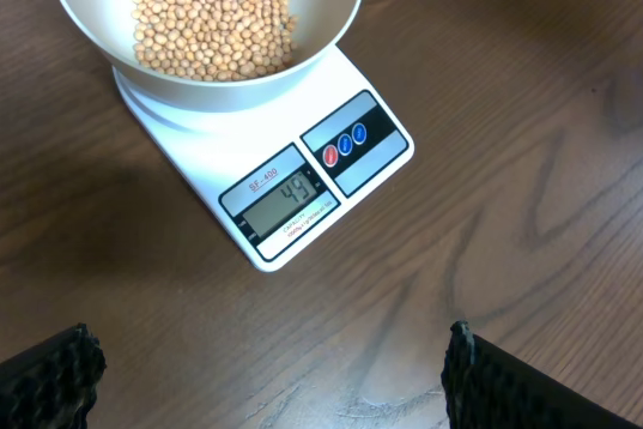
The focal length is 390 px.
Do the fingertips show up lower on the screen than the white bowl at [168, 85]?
yes
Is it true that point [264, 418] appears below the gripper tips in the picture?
yes
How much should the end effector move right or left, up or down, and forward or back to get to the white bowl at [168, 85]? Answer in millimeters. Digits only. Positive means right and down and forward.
[-53, -46, 130]
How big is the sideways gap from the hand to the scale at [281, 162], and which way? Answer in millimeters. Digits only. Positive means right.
4
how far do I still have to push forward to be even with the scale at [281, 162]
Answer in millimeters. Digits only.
188
